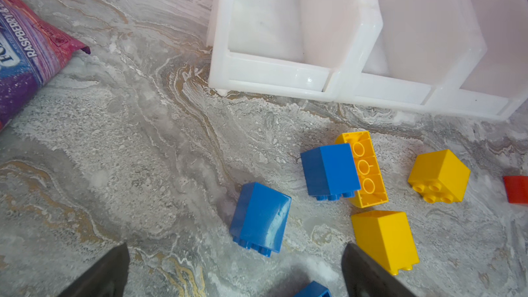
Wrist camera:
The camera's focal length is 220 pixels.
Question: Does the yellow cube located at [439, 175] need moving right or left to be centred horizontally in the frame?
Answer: left

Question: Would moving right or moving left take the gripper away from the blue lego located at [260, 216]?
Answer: left

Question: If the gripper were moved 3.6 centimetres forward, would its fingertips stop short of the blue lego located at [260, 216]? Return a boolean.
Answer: true

